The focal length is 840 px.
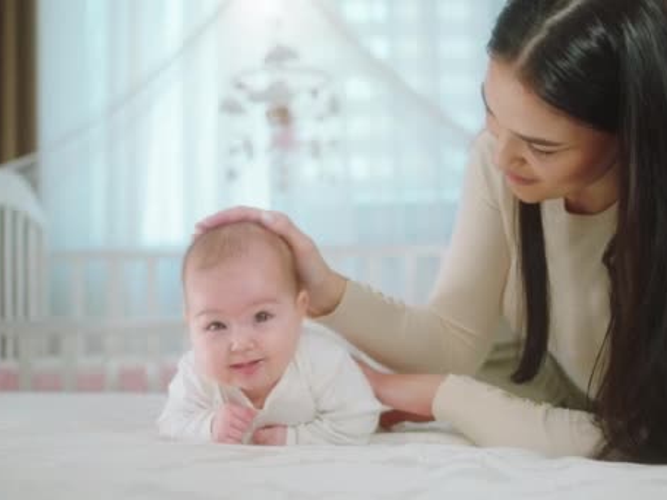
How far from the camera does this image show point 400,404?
3.42 feet

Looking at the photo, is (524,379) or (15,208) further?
(15,208)

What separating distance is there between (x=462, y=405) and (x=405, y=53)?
176 cm

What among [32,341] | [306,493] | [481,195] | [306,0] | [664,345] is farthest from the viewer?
[306,0]

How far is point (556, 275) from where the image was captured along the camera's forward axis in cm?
107

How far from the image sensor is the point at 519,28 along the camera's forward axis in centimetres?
88

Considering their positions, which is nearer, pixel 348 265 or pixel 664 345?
pixel 664 345

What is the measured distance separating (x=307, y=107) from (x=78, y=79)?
773 millimetres

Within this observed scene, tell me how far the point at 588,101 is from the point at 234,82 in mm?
1793

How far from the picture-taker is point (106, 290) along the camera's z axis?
2626 mm

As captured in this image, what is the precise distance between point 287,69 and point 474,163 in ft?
4.57

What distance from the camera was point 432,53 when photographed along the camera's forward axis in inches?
99.8

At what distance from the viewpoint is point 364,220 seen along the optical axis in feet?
8.45

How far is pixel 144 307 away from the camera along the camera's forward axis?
2569 mm

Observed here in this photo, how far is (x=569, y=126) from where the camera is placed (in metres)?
0.85

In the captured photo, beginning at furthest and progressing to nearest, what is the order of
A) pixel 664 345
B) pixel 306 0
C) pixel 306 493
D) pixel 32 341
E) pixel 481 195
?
pixel 306 0 > pixel 32 341 > pixel 481 195 > pixel 664 345 > pixel 306 493

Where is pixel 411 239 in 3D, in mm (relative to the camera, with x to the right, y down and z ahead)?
(239, -33, 2576)

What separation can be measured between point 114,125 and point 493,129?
1730 millimetres

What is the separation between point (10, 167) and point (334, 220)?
0.92 meters

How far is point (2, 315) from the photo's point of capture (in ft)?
7.61

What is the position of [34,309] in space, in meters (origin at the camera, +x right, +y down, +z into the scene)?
(-0.84, 0.17, 2.36)

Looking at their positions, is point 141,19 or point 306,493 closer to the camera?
point 306,493

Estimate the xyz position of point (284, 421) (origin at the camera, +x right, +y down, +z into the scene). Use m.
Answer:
(-0.06, 0.20, 0.98)
